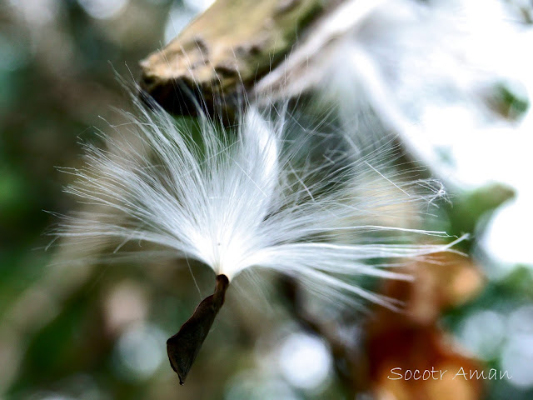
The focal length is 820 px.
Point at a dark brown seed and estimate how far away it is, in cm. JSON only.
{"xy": [195, 331], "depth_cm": 11.0}
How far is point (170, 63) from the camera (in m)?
0.131
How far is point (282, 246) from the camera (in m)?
0.138
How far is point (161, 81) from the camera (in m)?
0.129
